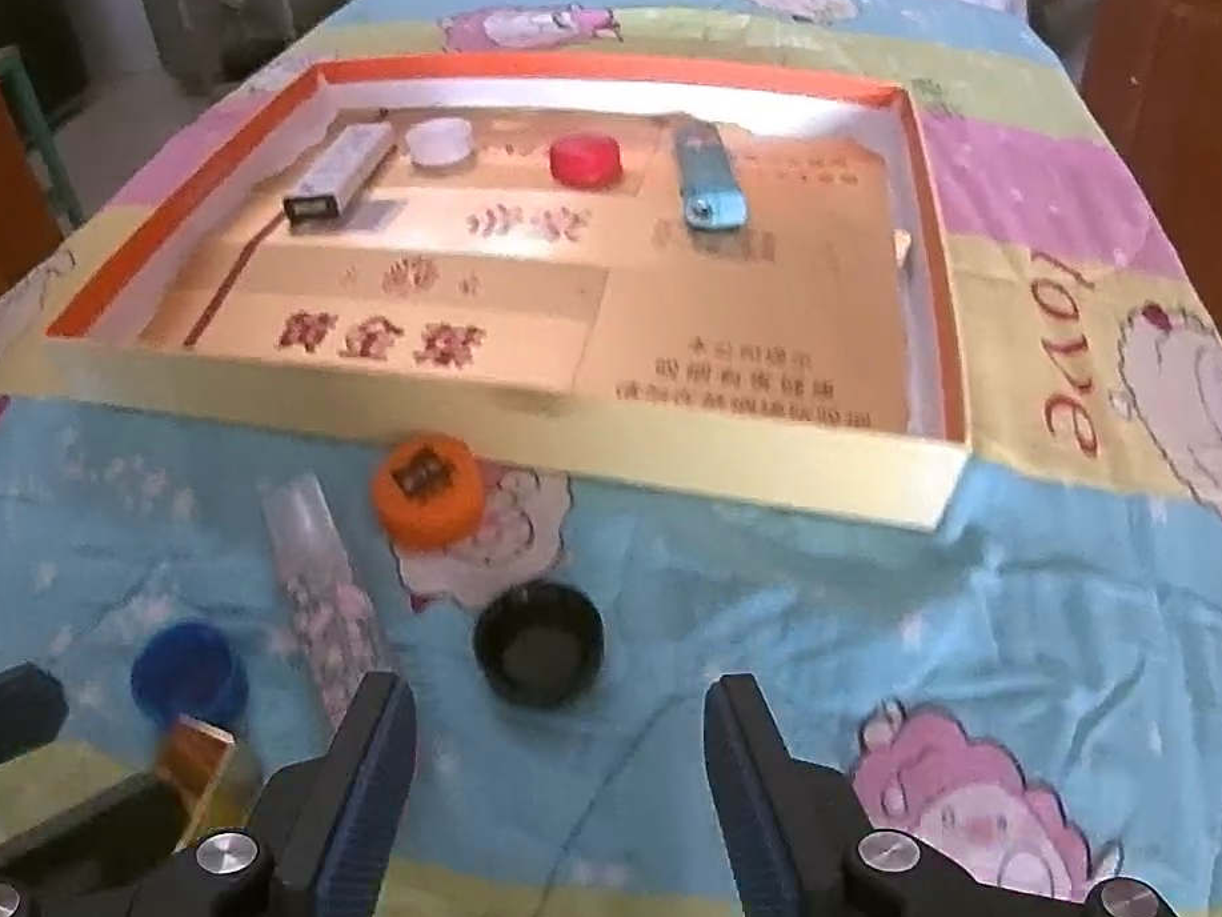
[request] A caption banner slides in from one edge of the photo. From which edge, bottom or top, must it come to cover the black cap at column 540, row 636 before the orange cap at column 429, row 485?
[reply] bottom
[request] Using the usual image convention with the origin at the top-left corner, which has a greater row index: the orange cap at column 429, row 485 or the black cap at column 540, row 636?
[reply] the black cap
